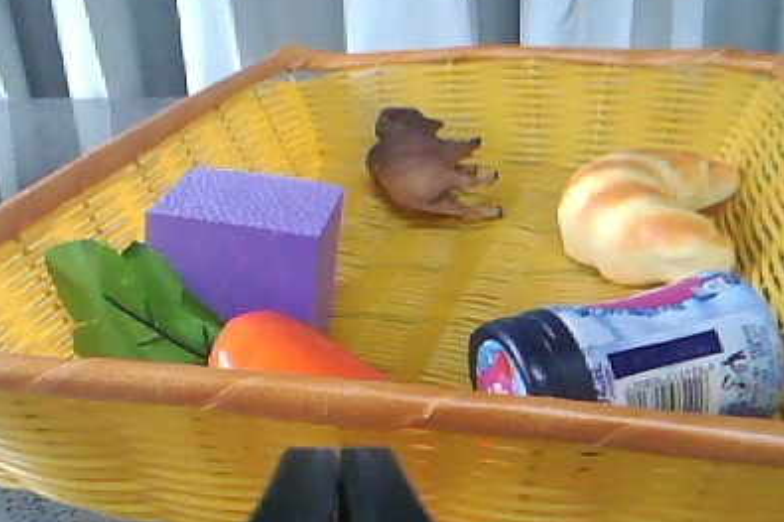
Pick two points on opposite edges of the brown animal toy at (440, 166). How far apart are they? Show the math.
Real span ≈ 6.9 cm
Edges: (373, 149), (495, 181)
Apparent span = √((495 − 373)² + (181 − 149)²) = 126 px
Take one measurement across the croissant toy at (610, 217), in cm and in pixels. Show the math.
Real span ≈ 6.3 cm
Edges: (558, 217), (707, 217)
Apparent span = 707 − 558 = 149 px
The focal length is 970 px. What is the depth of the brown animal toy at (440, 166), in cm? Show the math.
Distance from the camera = focal length × real span / apparent span = 970 × 6.9 / 126 = 53.1 cm
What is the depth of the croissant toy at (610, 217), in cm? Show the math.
Distance from the camera = focal length × real span / apparent span = 970 × 6.3 / 149 = 41.0 cm
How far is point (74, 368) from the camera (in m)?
0.234
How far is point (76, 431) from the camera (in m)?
0.252
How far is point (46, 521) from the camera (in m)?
0.313
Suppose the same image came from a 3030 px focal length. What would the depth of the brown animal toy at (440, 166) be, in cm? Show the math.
Distance from the camera = focal length × real span / apparent span = 3030 × 6.9 / 126 = 165.9 cm
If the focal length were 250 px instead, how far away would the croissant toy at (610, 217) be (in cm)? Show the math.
Distance from the camera = focal length × real span / apparent span = 250 × 6.3 / 149 = 10.6 cm
